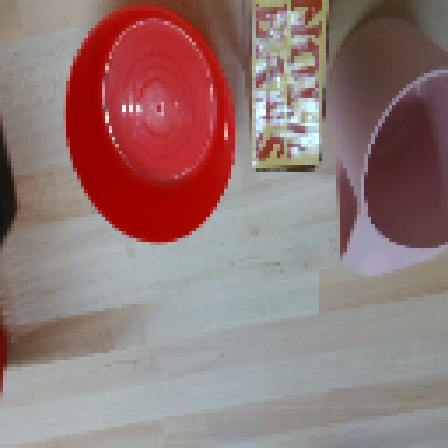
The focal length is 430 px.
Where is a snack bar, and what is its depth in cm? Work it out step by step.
Pixel: (292, 85)
Edges: (253, 85), (323, 85)
Span in the image = 323 - 253 = 70 px
Physical span ≈ 3.3 cm
Depth = focal length × physical span / span in the image = 430 × 3.3 / 70 = 20.3 cm
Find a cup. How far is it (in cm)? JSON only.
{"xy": [397, 148], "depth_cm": 31.9}
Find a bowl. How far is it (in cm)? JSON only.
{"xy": [152, 120], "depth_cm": 33.0}
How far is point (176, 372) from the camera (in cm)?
42.2
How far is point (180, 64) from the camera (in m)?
0.315
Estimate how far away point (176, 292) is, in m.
0.390
